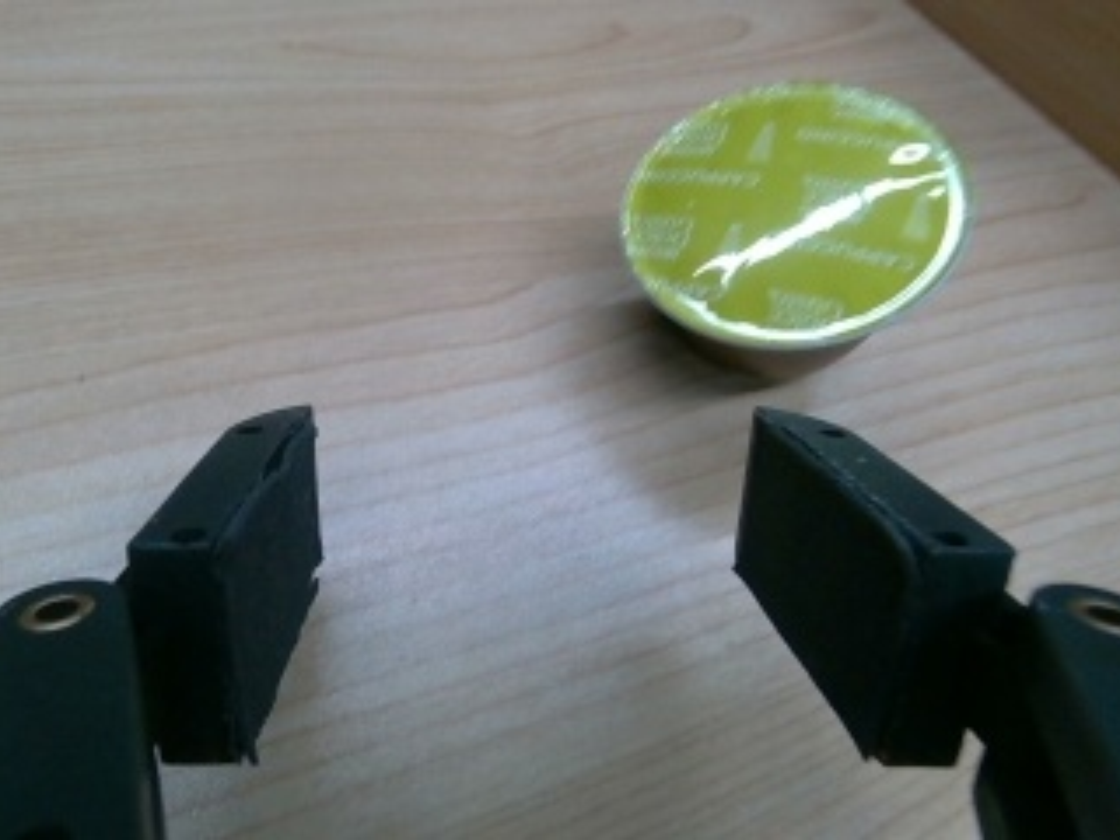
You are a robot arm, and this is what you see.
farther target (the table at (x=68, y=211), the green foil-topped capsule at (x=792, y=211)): table
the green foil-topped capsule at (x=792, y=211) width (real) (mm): 52
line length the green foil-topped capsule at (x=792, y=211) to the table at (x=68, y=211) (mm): 139
